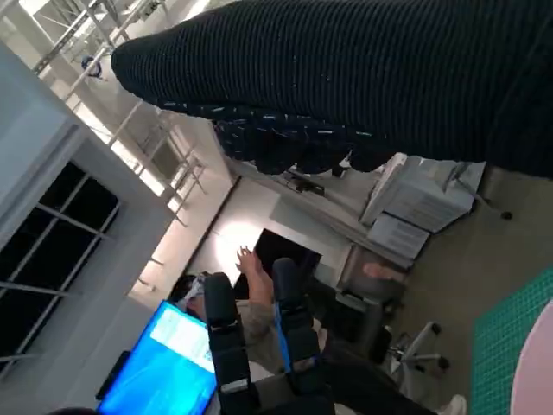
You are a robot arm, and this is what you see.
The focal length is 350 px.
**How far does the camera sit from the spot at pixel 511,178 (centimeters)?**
252.4 centimeters

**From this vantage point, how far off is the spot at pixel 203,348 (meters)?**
3.028 meters

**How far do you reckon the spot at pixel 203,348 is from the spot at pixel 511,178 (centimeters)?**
280.6 centimeters

